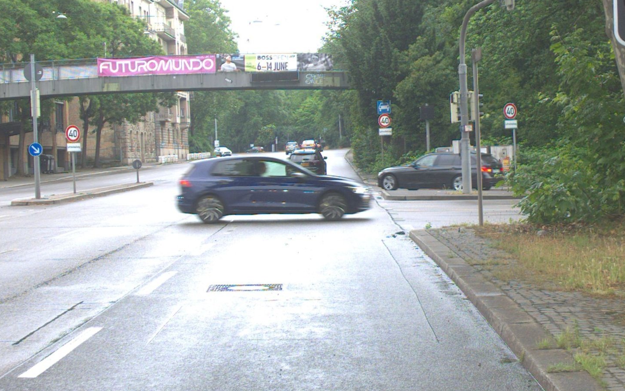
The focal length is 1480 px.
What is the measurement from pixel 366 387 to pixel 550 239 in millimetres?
11318

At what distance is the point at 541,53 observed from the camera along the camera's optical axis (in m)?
69.9

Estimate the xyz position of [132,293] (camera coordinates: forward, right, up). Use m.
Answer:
(16.38, -1.98, -1.07)

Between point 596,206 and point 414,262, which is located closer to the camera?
point 414,262

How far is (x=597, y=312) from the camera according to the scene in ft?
41.0

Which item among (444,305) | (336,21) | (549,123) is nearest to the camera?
(444,305)

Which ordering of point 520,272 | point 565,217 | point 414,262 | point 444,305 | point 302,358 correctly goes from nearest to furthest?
1. point 302,358
2. point 444,305
3. point 520,272
4. point 414,262
5. point 565,217

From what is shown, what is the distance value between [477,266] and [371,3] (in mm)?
55364

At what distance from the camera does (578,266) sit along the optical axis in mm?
16119

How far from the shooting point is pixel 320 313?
14.0 metres

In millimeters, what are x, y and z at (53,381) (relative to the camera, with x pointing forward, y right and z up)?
(9796, -1710, -1218)

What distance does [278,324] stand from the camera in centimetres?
1311

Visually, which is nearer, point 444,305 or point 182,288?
point 444,305

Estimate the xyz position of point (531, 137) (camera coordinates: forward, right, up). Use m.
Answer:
(61.73, 9.13, 2.41)

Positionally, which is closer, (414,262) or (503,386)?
(503,386)

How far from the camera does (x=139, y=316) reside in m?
13.6

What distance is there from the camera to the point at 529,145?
55.6 meters

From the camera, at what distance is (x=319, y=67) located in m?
76.3

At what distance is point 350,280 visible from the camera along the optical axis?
17454 mm

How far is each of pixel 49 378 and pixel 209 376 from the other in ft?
3.53

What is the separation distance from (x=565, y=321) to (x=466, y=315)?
5.66 feet

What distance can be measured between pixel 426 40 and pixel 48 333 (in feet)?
178

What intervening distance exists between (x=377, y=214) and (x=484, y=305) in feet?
65.2
